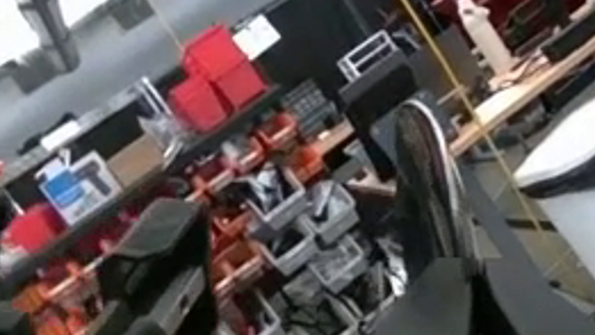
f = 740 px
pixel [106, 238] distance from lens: 215 centimeters.
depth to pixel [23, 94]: 475 centimeters.
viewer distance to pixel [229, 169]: 219 centimeters.
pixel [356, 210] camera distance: 225 centimeters.
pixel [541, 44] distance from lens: 241 centimeters.
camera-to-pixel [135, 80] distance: 478 centimeters.
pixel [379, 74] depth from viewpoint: 223 centimeters.
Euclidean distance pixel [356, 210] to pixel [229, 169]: 40 centimeters.
